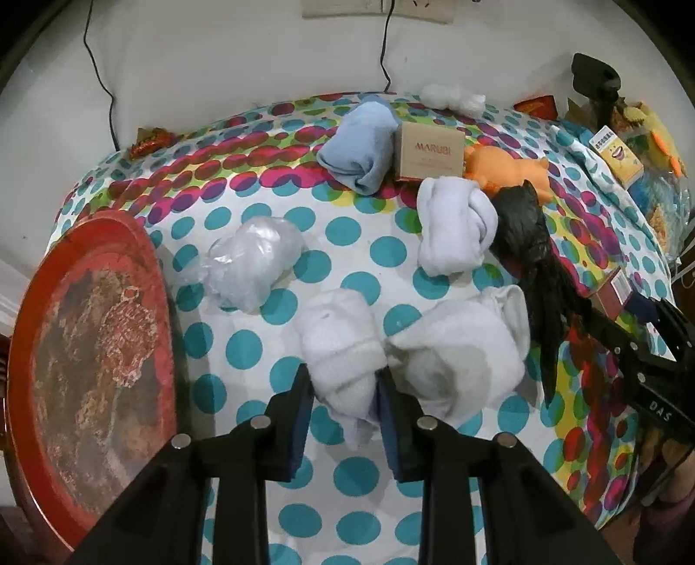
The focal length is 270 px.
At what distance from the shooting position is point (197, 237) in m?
0.185

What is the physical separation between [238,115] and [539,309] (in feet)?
1.187

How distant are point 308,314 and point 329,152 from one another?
0.425 ft

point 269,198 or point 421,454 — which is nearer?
point 421,454

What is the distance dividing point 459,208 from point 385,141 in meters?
0.080

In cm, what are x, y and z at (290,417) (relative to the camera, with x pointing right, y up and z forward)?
(-1.7, -3.8, 7.9)

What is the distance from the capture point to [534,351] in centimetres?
14.1

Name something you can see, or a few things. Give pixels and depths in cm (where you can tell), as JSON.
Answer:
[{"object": "rolled white sock", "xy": [341, 348], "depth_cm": 10.4}, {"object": "red tray", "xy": [87, 343]}]

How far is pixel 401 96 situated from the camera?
0.254 m

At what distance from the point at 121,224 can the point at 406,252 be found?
0.220 meters

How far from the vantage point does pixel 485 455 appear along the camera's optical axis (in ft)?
0.195

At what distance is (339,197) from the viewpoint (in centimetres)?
19.2

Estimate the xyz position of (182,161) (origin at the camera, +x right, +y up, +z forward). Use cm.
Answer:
(-17.9, 15.4, 22.9)

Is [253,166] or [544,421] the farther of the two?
[253,166]

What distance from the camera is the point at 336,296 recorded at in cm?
12.2

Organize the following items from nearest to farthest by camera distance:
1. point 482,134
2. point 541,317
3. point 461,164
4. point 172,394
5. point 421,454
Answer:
point 421,454
point 172,394
point 541,317
point 461,164
point 482,134

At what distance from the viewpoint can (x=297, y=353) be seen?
0.489ft

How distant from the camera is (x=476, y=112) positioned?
220mm
